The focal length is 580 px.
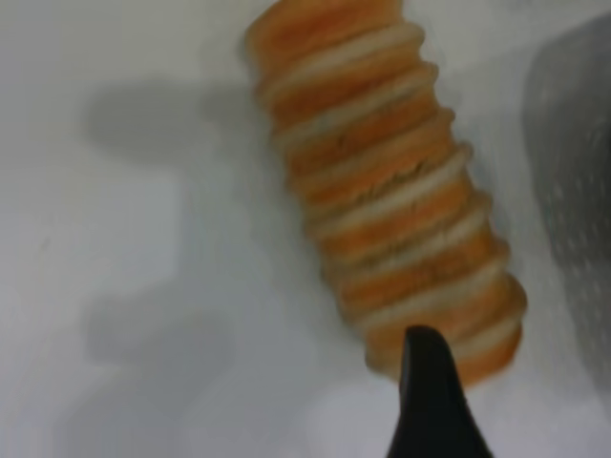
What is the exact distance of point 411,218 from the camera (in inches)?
7.73

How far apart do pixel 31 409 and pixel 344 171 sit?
5.95 inches

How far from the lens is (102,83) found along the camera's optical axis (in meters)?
0.219

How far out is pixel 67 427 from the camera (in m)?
0.230

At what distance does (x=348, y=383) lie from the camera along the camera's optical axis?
0.246 m

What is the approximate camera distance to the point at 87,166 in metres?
0.221

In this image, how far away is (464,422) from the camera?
0.296 ft

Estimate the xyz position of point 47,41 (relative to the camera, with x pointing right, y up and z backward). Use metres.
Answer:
(-0.096, 0.071, -0.214)

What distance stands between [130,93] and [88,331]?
9.3cm

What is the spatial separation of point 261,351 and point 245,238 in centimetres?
4.7

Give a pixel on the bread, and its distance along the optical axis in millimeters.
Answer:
(382, 192), 195 millimeters

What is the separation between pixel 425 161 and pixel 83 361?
0.149 m

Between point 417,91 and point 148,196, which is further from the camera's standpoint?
point 148,196

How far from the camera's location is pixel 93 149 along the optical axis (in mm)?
221

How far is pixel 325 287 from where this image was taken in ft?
0.789

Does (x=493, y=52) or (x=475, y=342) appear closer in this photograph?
(x=475, y=342)

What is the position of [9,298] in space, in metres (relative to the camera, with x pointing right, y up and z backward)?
(-0.113, -0.023, -0.221)

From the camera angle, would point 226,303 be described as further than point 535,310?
No
